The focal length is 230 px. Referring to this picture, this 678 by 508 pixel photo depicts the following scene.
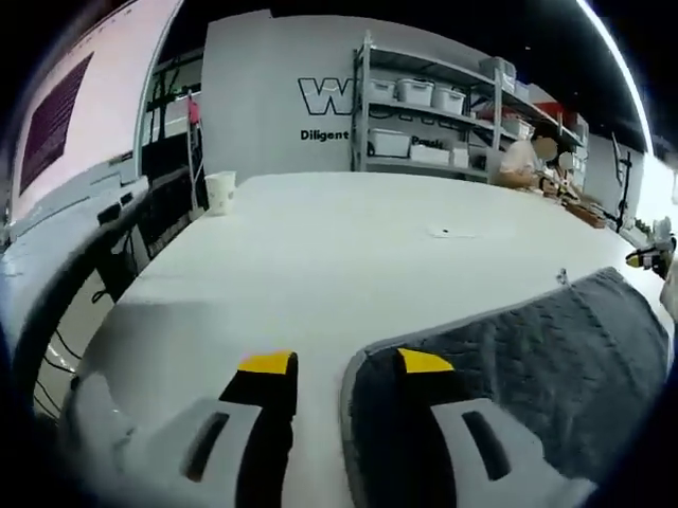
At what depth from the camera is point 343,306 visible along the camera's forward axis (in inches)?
7.92

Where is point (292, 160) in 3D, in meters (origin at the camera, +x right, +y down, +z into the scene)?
(-0.563, -1.046, 2.295)

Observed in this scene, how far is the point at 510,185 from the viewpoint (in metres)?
1.173

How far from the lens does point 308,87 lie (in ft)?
6.293

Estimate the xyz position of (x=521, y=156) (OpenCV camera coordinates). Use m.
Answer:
(1.165, -0.642, 1.008)

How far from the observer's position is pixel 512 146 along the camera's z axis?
3.611ft

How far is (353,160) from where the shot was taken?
2.334m

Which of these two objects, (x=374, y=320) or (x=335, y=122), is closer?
(x=374, y=320)

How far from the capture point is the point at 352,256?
0.280 meters

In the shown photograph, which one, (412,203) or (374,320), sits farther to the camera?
(412,203)

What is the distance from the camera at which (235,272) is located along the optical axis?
24.2cm

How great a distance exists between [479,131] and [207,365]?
3.392m

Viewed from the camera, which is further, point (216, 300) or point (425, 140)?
point (425, 140)

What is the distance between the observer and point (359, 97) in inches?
74.98

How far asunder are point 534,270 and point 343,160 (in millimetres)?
2405

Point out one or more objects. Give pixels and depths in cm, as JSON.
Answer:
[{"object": "dark grey textured terry towel", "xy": [509, 360], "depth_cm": 13.2}, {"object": "smooth white matte table", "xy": [350, 243], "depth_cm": 30.9}]

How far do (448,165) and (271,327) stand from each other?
97.34 inches

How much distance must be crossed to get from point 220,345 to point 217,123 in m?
2.578
